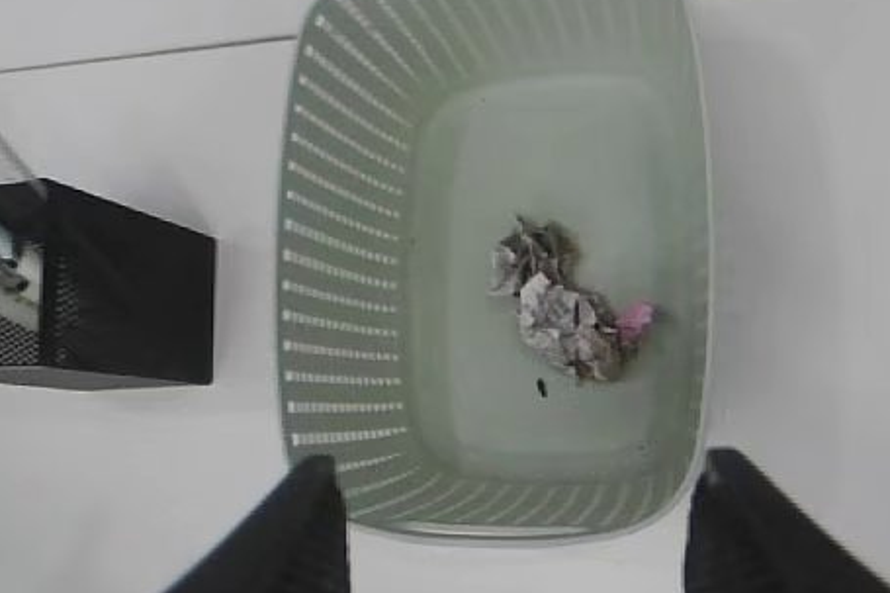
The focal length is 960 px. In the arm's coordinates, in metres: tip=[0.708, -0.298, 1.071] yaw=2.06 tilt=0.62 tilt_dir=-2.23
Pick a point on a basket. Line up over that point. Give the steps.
Basket: at (466, 98)
Going straight down, the gripper lands at: (683, 429)
Gap right in the picture ≈ -0.097 m
Gap up in the picture ≈ 0.147 m
Picture right, in the arm's axes = (cos(yaw), sin(yaw)) = (cos(2.06), sin(2.06)) = (-0.470, 0.883)
Picture up, in the arm's axes = (-sin(yaw), cos(yaw)) = (-0.883, -0.470)
Move = gap right × picture right + gap up × picture up = -0.097 × (-0.470, 0.883) + 0.147 × (-0.883, -0.470) = (-0.084, -0.155) m
Target = tip + move = (0.708, -0.298) + (-0.084, -0.155) = (0.624, -0.453) m
Distance to move = √((-0.084)² + (-0.155)²) = 0.176 m
Lined up already (within 0.02 m)? 0.176 ≥ 0.02, so no
